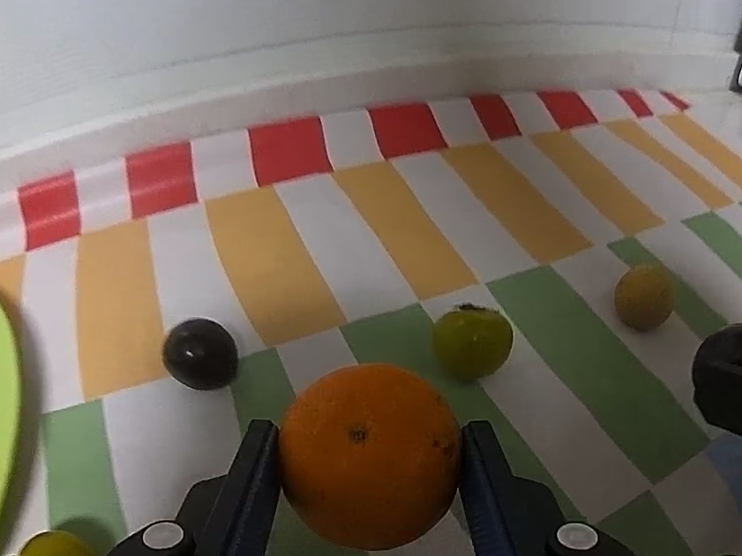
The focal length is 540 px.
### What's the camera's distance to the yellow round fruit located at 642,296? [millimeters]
Around 213 mm

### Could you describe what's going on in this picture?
A gripper with two dark fingers is holding a round citrus fruit above a table covered in a striped, checked cloth. Several smaller round, fruit-like items are spread out on the cloth, and part of a bright curved object shows at the left edge. A pale wall or panel runs along the back.

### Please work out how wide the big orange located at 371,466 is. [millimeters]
Around 38 mm

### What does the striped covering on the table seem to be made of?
Fabric or a similar thin sheet

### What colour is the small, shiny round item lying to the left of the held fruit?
It is a very dark purple, almost black.

